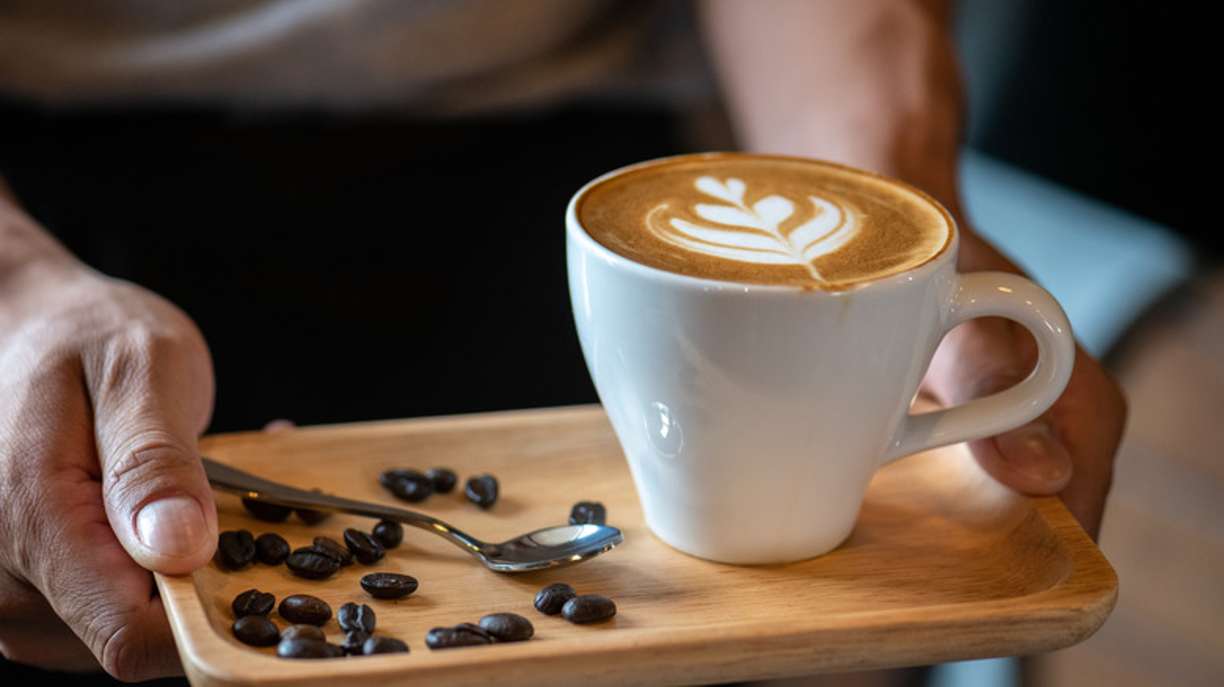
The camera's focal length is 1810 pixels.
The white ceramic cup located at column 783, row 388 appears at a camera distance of 39.9 cm.
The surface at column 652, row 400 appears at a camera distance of 41.5 cm.
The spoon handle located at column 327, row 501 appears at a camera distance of 43.7 cm.
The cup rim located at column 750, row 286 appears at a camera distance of 38.8 cm.
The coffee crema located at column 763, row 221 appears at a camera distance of 43.3 cm.
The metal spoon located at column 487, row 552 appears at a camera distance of 42.4 cm.
